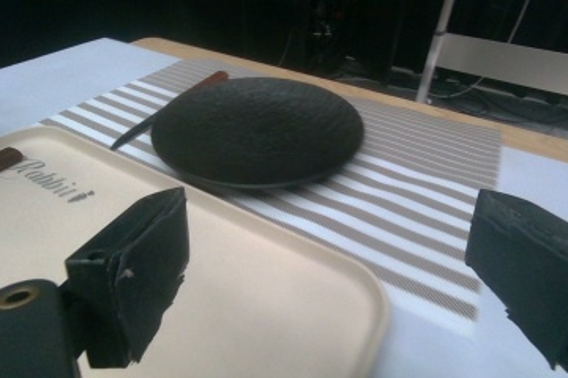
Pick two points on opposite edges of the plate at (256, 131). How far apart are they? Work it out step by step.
Actual span ≈ 20.3 cm
Opposite edges: (152, 133), (363, 133)
Span in the image = 363 − 152 = 211 px
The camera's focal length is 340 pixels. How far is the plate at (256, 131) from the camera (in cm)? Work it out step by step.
Distance from the camera = focal length × actual span / span in the image = 340 × 20.3 / 211 = 32.7 cm
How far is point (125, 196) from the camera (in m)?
0.283
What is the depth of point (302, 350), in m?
0.193
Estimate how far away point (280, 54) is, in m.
1.549
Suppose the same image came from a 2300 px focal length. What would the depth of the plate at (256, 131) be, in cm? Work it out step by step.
Distance from the camera = focal length × actual span / span in the image = 2300 × 20.3 / 211 = 221.3 cm
